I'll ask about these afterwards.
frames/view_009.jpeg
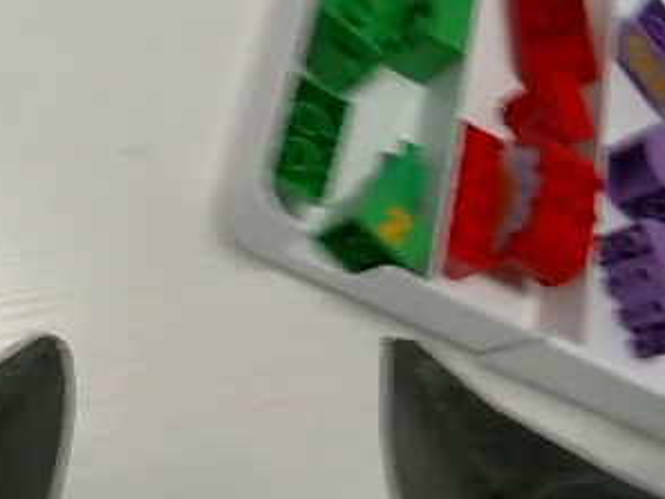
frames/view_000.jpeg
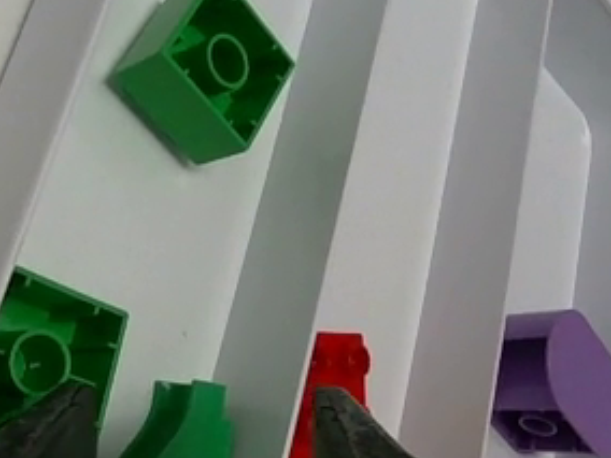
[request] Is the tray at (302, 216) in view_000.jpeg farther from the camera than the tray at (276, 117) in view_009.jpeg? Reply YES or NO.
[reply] NO
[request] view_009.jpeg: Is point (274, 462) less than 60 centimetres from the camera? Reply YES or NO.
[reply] YES
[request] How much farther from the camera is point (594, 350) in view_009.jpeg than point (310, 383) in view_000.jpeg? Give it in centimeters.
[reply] 20.6 centimetres
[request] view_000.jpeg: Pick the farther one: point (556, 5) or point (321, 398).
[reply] point (556, 5)
